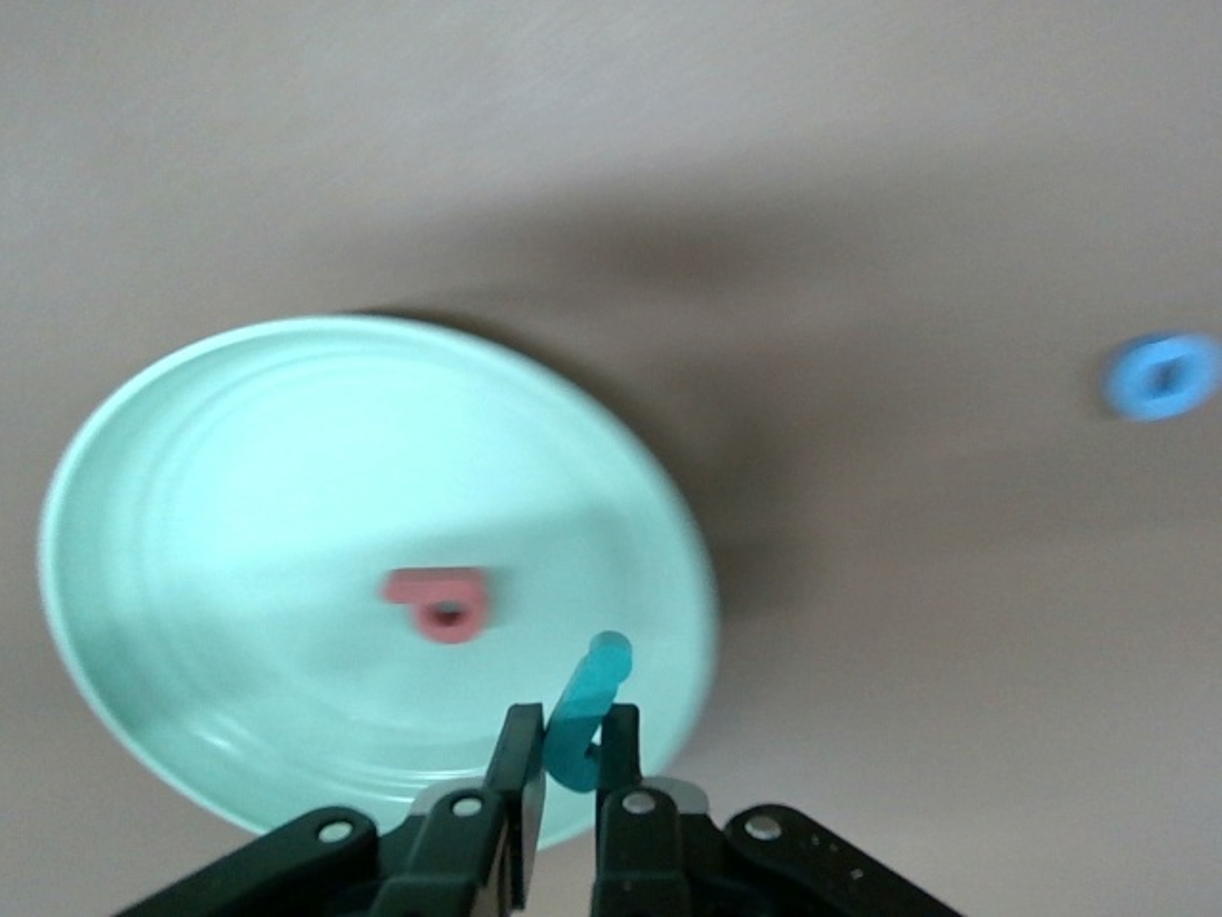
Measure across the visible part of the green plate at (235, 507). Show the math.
Physical span ≈ 19.1 cm
Opposite edges: (52, 632), (681, 501)
Apparent span = √((681 - 52)² + (632 - 501)²) = 642 px
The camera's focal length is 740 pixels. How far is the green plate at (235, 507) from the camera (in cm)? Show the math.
Distance = focal length × physical span / apparent span = 740 × 19.1 / 642 = 22.0 cm
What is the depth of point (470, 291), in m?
0.207
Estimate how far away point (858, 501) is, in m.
0.233
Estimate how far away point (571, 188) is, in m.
0.196
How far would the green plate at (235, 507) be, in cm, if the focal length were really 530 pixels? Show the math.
Distance = focal length × physical span / apparent span = 530 × 19.1 / 642 = 15.8 cm
